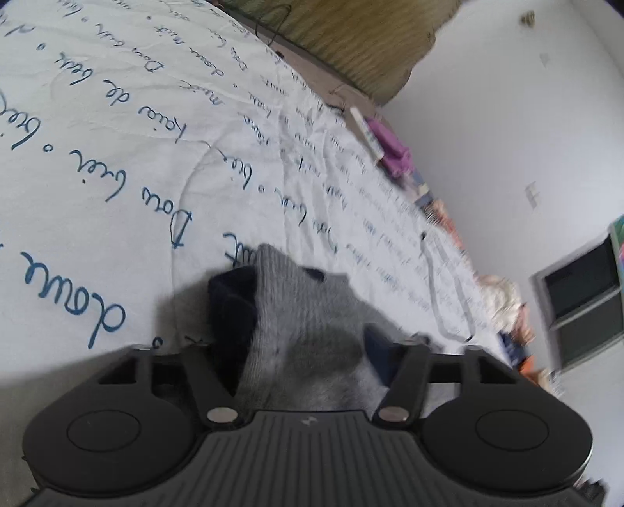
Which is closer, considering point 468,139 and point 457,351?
point 457,351

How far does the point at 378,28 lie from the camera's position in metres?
0.867

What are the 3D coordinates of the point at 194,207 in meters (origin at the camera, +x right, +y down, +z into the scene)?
(-0.064, -0.029, 0.155)

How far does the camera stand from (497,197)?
174.6 centimetres

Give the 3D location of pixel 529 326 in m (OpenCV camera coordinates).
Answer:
(1.023, 0.312, 1.038)

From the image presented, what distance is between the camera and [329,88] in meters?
0.898

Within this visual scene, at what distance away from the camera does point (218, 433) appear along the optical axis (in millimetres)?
54

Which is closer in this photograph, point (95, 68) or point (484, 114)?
point (95, 68)

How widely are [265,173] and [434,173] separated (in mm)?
1971

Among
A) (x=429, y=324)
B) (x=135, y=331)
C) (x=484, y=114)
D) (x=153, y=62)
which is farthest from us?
(x=484, y=114)

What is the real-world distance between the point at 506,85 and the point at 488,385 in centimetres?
232.9

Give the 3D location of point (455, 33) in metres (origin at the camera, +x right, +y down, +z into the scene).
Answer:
(1.017, -1.554, 1.363)

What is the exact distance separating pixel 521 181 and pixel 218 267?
2.250 meters

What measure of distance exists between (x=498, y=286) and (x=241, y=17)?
1217 mm

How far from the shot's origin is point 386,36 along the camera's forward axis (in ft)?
3.122

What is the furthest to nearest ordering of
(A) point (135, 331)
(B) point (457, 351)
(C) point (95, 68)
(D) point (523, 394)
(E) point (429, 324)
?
(B) point (457, 351) → (E) point (429, 324) → (C) point (95, 68) → (A) point (135, 331) → (D) point (523, 394)

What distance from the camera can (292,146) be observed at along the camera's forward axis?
28.4 cm

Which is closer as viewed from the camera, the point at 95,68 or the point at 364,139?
the point at 95,68

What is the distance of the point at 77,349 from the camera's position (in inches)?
2.98

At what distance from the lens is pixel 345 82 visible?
124.6 centimetres

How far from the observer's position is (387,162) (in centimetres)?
84.8

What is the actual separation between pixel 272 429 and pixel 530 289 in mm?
2503

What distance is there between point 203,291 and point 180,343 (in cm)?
3.1
